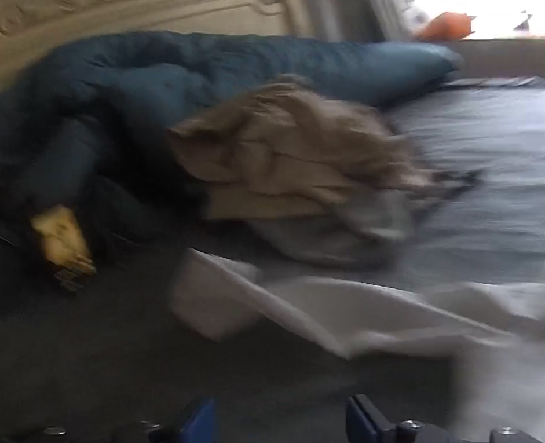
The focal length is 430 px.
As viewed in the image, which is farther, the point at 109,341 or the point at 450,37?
the point at 450,37

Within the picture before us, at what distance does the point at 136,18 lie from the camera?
1.283 metres

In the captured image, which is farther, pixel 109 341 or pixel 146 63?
pixel 146 63

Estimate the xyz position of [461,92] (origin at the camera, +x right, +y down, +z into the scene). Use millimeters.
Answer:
(586, -432, 1244)

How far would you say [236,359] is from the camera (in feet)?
1.339

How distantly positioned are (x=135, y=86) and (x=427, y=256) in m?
0.677

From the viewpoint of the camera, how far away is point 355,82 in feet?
3.628

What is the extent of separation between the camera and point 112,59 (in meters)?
1.016

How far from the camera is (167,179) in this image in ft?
2.673

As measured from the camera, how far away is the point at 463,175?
0.652 meters

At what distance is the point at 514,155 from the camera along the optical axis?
26.92 inches

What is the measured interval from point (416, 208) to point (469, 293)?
0.228m

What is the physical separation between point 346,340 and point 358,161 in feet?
1.090

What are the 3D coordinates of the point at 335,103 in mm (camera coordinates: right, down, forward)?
(110, -213, 754)

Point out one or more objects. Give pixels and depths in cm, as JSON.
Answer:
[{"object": "carved cream headboard", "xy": [83, 3], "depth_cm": 113.9}, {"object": "teal duvet", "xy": [146, 96], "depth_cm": 83.8}]

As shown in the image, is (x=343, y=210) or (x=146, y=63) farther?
(x=146, y=63)

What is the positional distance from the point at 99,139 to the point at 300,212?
1.499ft

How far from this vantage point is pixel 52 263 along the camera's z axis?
0.697 meters
